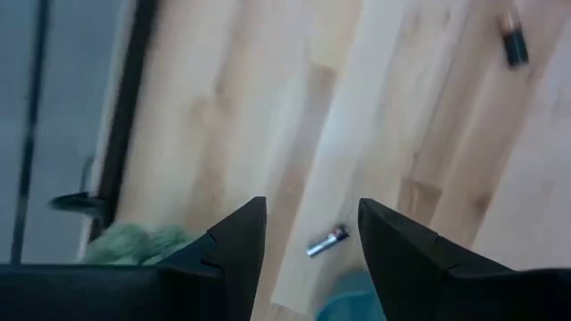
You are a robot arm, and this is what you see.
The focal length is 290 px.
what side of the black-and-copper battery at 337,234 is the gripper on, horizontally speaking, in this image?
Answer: left
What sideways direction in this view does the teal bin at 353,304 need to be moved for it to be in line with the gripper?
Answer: left
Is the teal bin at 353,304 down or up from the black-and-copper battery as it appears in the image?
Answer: down
